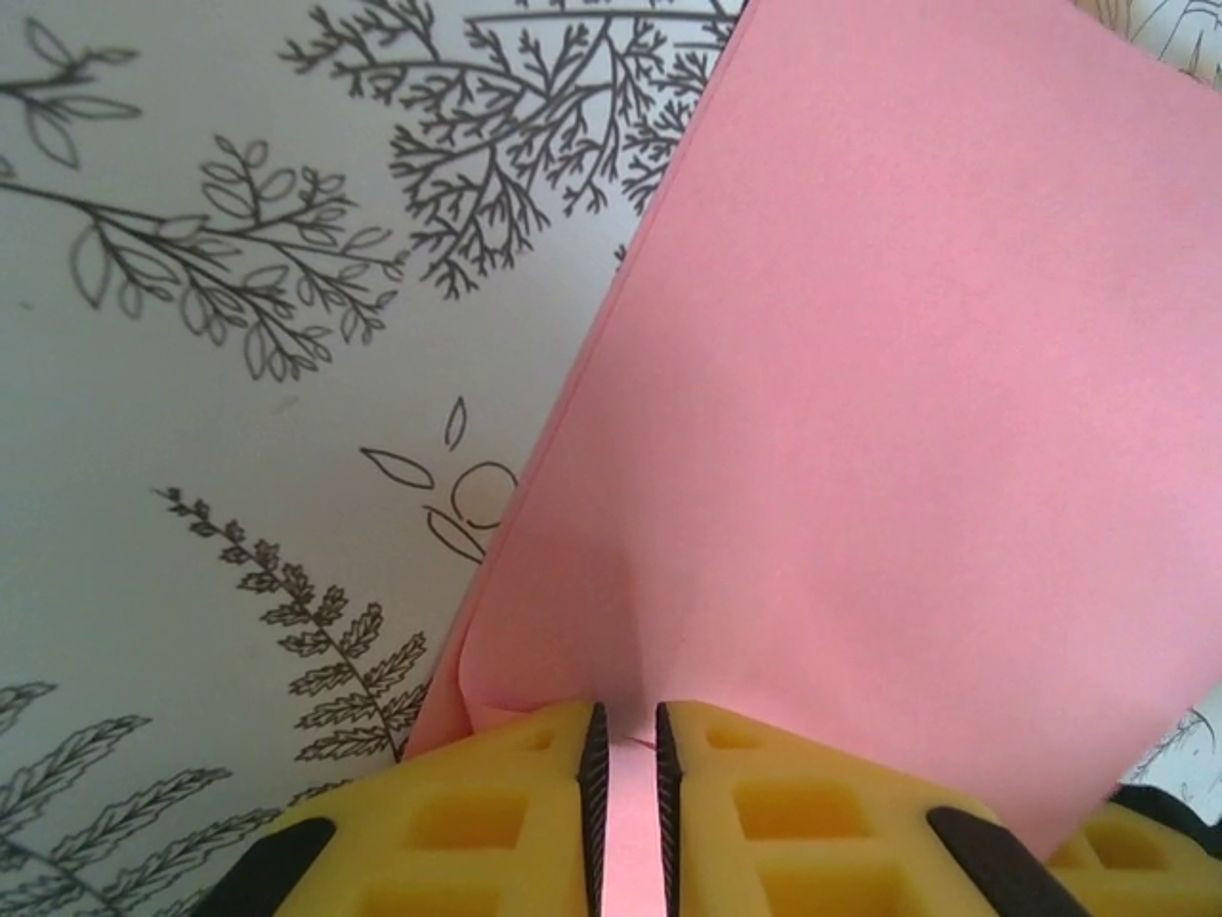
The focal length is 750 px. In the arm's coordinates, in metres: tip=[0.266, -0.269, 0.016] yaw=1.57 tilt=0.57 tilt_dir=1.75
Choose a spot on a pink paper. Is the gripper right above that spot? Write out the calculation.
Pink paper: pixel (871, 488)
Where the gripper would land: (625, 725)
Gap right in the image ≈ 0.039 m
Gap up in the image ≈ 0.024 m
Image right, in the arm's axes = (cos(yaw), sin(yaw)) = (cos(1.57), sin(1.57)) = (0.001, 1.000)
Image up, in the arm's axes = (-sin(yaw), cos(yaw)) = (-1.000, 0.001)
Move = gap right × image right + gap up × image up = 0.039 × (0.001, 1.000) + 0.024 × (-1.000, 0.001) = (-0.024, 0.039) m
Target = tip + move = (0.266, -0.269) + (-0.024, 0.039) = (0.242, -0.230) m
Length of the move = √((-0.024)² + 0.039²) = 0.046 m
Lined up (within 0.02 m)? 0.046 ≥ 0.02, so no
